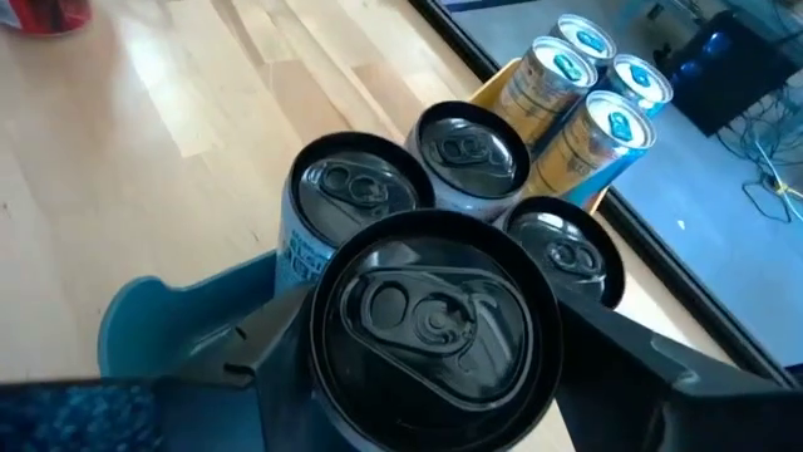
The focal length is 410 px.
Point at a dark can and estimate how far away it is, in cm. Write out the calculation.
Position in the image: (561, 236)
Endpoints: (526, 200), (615, 305)
Span in pixels = sqrt((615 - 526)**2 + (305 - 200)**2) = 138 px
Real span ~ 5.4 cm
Depth = focal length * real span / span in pixels = 410 * 5.4 / 138 = 16.0 cm
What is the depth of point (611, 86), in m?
0.306
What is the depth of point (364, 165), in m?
0.158
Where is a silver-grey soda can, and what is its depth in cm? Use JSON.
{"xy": [358, 181], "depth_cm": 15.3}
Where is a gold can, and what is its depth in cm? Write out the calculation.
Position in the image: (553, 77)
Endpoints: (518, 64), (565, 111)
Span in pixels = sqrt((565 - 518)**2 + (111 - 64)**2) = 66 px
Real span ~ 4.8 cm
Depth = focal length * real span / span in pixels = 410 * 4.8 / 66 = 29.8 cm
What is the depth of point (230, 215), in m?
0.302
